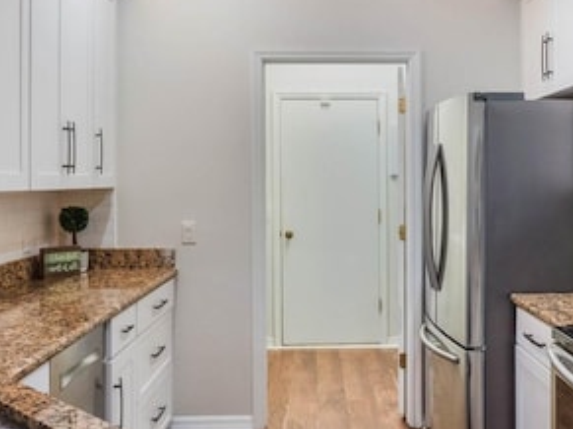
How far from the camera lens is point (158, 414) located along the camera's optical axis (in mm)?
3130

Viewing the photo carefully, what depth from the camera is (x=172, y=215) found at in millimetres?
3440

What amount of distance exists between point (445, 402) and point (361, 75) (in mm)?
2761

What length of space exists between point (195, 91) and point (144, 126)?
1.09 ft

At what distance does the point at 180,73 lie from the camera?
3.39 metres

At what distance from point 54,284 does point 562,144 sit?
234cm

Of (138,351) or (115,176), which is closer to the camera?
(138,351)

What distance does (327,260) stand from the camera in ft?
16.4

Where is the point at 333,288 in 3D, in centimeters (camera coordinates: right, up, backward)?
(39, -57, -502)

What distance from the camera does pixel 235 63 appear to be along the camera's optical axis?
3.36 m

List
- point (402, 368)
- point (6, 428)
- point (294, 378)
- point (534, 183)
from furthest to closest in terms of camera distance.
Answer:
point (294, 378)
point (402, 368)
point (534, 183)
point (6, 428)

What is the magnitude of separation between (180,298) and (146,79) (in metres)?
1.17

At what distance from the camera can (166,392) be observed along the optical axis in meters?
3.29

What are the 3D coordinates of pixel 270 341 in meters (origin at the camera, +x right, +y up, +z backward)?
(-0.11, -0.99, -5.09)

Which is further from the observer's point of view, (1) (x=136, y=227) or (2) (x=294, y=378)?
(2) (x=294, y=378)

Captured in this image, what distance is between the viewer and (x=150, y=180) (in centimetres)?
343

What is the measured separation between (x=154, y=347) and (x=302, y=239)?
2093 mm

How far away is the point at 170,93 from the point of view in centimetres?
340

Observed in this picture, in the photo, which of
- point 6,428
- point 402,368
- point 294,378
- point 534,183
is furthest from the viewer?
point 294,378

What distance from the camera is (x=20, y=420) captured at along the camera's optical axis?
4.41 feet

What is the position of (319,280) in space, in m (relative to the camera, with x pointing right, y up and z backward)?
(0.28, -0.51, -5.02)

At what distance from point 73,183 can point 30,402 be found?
1589 mm
